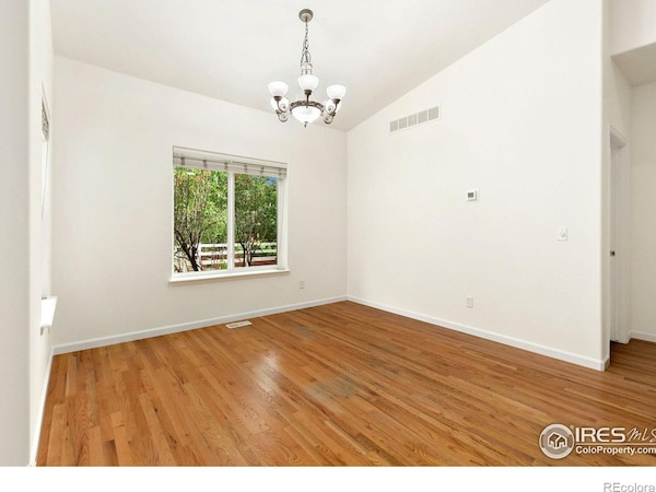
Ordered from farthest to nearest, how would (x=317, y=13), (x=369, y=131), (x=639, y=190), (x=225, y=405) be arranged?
(x=369, y=131), (x=639, y=190), (x=317, y=13), (x=225, y=405)

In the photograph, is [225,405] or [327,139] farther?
[327,139]

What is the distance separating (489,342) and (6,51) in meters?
4.21

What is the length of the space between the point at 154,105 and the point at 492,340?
4655mm

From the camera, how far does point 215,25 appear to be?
2.91 meters

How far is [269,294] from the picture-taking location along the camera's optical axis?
4625 millimetres

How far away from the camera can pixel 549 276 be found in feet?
10.3

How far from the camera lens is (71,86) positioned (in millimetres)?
3116

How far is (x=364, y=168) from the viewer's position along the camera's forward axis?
5.15 m

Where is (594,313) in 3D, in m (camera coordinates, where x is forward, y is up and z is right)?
(2.86, -0.60, 2.37)

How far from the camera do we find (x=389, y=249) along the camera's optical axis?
187 inches

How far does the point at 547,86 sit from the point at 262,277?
393 cm

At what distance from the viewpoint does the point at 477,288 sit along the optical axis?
373 cm

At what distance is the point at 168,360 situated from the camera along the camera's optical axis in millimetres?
2998

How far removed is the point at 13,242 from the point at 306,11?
112 inches

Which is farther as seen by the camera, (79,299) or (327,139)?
(327,139)

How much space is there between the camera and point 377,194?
16.2 ft

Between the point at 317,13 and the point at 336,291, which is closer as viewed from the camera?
the point at 317,13

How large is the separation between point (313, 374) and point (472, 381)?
1.33 m

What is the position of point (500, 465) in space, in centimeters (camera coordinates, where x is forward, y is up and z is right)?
(167, -115, 90)

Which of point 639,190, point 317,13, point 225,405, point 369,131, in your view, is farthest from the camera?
point 369,131

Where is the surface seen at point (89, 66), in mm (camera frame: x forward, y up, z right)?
(3199, 1837, -2442)

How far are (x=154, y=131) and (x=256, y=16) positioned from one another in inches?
67.4
